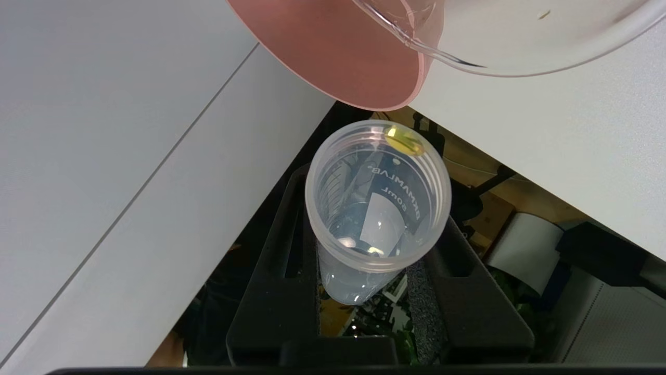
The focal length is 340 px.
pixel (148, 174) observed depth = 36.3 cm
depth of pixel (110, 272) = 40.1 cm
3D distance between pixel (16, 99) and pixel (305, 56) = 19.3 cm
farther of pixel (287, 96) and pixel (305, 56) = Pixel (287, 96)
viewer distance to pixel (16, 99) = 21.5 cm
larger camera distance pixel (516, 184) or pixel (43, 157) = Pixel (516, 184)
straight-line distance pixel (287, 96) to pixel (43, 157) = 35.2 cm
